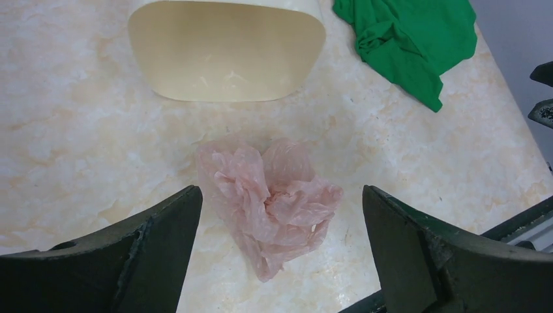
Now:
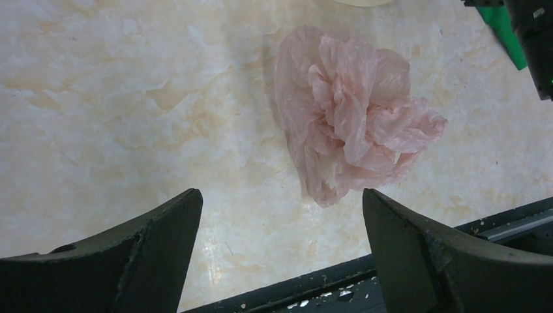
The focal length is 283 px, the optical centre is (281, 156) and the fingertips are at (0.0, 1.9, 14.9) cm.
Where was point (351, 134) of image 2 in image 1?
[253, 223]
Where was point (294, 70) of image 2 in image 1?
[207, 176]
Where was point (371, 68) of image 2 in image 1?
[260, 167]
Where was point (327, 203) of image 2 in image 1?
[266, 277]
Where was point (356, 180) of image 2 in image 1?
[276, 255]
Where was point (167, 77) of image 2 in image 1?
[114, 197]
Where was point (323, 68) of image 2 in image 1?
[225, 173]
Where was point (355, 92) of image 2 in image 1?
[254, 187]
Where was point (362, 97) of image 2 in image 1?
[259, 190]
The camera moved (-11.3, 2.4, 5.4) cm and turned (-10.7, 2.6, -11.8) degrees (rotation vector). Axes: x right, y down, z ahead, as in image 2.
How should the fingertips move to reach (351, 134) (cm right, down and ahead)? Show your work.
Match in image 1: (253, 223)
Lens distortion: small
Without the rotation = (253, 223) rotated by (10.7, -2.6, 11.8) degrees = (233, 161)
Disparity in x = 233 - 351 = -118 px
Pixels from centre = 233 - 281 = -48 px
Depth = (focal length × move right - pixels from centre × move ahead) / disparity = (283 × (-11.3) - (-48) × 5.4) / (-118) = (-3197.9 - (-259.2)) / (-118) = -2938.7 / (-118) = 24.9 cm
Right of the camera = (x - centre x) × depth / focal length = (351 - 281) × 24.9 / 283 = 6.2 cm
Down from the camera = (y - centre y) × depth / focal length = (134 - 156) × 24.9 / 283 = -1.9 cm
Offset = (right, down, depth) - fingertips = (6.2, -1.9, 24.9) - (0.0, 1.9, 14.9) = (6.2, -3.8, 10.0) cm
Between the fingers? no
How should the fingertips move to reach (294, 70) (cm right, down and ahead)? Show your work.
Match in image 1: (207, 176)
Lens distortion: small
Without the rotation = (207, 176) rotated by (10.7, -2.6, 11.8) degrees = (195, 106)
Disparity in x = 195 - 294 = -99 px
Pixels from centre = 195 - 281 = -86 px
Depth = (focal length × move right - pixels from centre × move ahead) / disparity = (283 × (-11.3) - (-86) × 5.4) / (-99) = (-3197.9 - (-464.4)) / (-99) = -2733.5 / (-99) = 27.6 cm
Right of the camera = (x - centre x) × depth / focal length = (294 - 281) × 27.6 / 283 = 1.3 cm
Down from the camera = (y - centre y) × depth / focal length = (70 - 156) × 27.6 / 283 = -8.4 cm
Offset = (right, down, depth) - fingertips = (1.3, -8.4, 27.6) - (0.0, 1.9, 14.9) = (1.3, -10.3, 12.7) cm
Between the fingers? no
